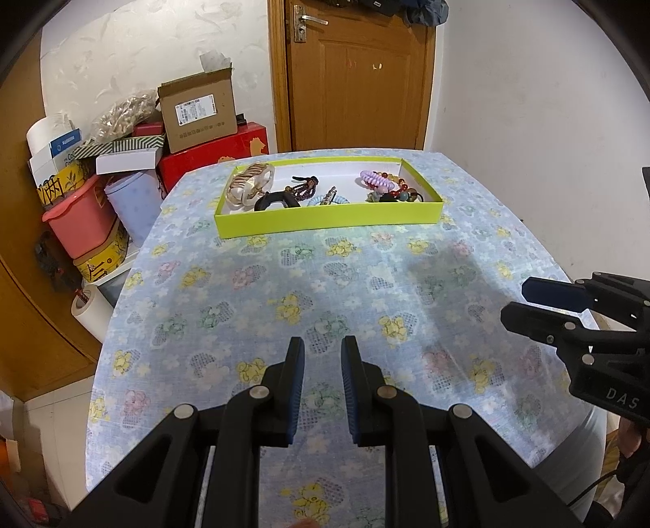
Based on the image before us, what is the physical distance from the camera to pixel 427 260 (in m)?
0.25

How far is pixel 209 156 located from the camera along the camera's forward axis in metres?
0.71

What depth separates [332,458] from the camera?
0.426 feet

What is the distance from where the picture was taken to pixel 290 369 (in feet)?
0.30

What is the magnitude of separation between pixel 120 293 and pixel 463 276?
384 millimetres

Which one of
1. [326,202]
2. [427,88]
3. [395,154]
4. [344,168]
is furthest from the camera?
[427,88]

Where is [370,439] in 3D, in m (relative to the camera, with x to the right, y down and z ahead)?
(0.015, 0.050, 0.066)

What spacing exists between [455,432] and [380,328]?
0.14m

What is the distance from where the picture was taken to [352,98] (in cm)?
91.5

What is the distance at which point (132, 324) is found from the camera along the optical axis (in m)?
0.20

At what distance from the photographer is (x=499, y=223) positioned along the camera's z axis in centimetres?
30.6

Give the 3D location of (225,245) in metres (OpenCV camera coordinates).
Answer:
(-0.111, -0.039, 0.272)

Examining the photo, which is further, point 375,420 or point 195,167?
point 195,167

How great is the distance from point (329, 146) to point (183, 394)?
114.9cm

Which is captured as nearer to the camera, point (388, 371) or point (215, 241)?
point (388, 371)

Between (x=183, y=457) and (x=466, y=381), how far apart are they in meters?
0.19

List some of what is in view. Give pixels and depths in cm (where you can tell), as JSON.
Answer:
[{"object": "pink tub", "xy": [77, 215]}, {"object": "cardboard box", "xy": [197, 110], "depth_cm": 59.0}, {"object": "flowered cloth", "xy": [325, 284], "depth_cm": 22.9}, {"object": "red box", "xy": [211, 152], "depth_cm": 70.6}, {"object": "light blue coil tie", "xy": [318, 199]}, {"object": "wooden door", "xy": [358, 73], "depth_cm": 82.6}]

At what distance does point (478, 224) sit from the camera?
30.0 centimetres
